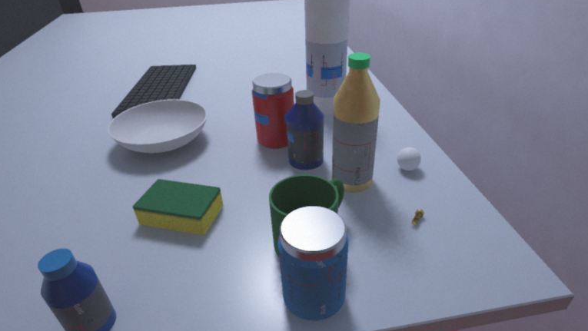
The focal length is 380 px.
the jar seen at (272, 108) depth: 26.5 inches
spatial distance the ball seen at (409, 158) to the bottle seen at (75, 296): 19.6 inches
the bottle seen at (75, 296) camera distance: 14.8 inches
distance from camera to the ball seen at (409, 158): 24.6 inches
